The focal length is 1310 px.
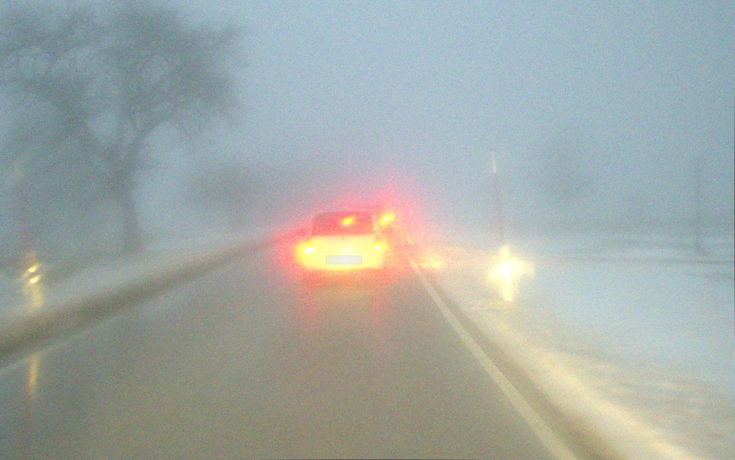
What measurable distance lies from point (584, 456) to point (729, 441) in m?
1.14

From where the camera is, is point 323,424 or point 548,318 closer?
point 323,424

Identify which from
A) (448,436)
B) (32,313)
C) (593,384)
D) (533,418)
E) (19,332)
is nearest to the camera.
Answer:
(448,436)

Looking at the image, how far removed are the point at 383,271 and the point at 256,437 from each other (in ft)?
50.3

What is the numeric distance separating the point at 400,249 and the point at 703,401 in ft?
46.7

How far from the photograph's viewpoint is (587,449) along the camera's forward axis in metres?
8.36

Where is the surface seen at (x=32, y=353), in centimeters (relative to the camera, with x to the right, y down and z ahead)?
(-354, 135, 1394)

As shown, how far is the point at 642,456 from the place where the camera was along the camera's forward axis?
8.21m

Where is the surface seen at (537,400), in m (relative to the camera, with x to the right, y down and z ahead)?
(1.37, 1.37, 10.39)

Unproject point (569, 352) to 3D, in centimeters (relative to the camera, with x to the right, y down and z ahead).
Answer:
(202, 125, 1296)

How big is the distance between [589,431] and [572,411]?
590 millimetres

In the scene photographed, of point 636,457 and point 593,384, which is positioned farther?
point 593,384

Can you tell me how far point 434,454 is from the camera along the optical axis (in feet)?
26.7

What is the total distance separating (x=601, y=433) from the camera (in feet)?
29.7

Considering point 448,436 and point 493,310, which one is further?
point 493,310

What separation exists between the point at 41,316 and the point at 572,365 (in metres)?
7.69

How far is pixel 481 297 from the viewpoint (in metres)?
20.8

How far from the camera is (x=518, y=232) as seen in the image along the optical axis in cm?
1891

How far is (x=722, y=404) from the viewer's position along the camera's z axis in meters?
10.2

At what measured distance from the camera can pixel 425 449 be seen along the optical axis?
831 centimetres

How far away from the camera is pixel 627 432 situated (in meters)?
9.16

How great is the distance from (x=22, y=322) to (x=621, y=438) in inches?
377

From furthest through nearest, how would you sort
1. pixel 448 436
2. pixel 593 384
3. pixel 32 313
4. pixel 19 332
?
1. pixel 32 313
2. pixel 19 332
3. pixel 593 384
4. pixel 448 436
